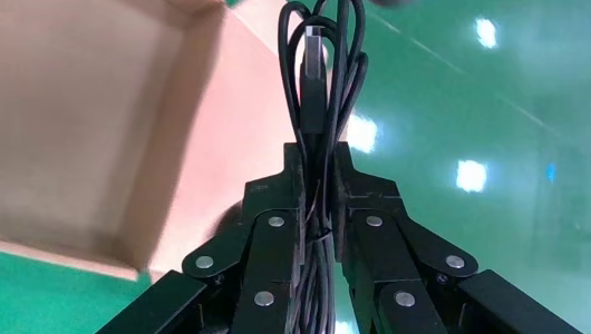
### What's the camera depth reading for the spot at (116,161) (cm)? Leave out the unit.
40.4

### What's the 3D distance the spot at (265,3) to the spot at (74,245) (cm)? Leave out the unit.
25.6

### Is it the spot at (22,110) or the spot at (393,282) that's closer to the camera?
spot at (393,282)

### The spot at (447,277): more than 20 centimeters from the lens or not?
no

